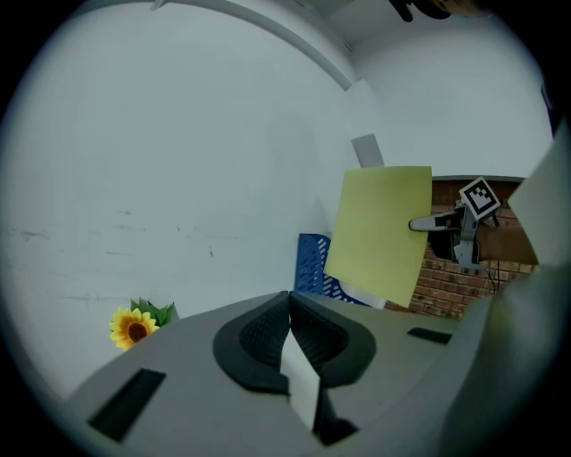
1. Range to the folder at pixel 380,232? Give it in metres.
0.269 m
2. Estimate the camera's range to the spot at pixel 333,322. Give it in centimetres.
6.2 cm
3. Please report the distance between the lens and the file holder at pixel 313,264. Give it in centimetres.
40.0 cm
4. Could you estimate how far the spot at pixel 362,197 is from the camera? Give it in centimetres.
30.0 cm
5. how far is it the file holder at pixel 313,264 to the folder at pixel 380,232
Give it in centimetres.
21.1 cm
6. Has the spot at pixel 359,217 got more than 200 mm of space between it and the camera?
yes
